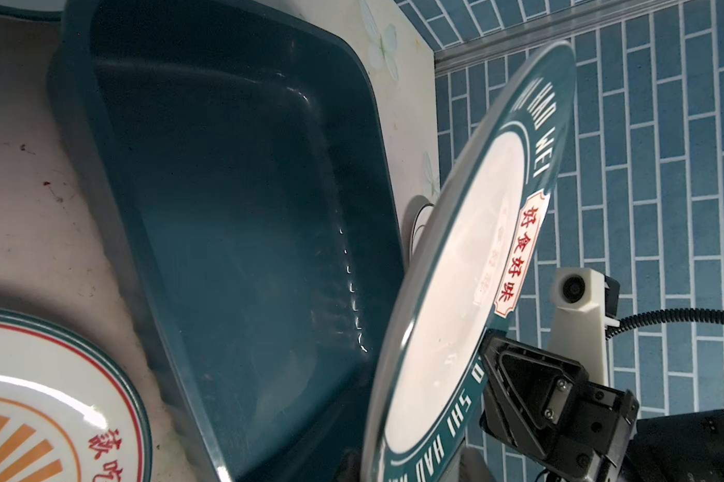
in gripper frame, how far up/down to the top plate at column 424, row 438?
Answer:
It's 1.8 in down in the gripper's frame.
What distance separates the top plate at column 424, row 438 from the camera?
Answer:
It's 6.1 in away.
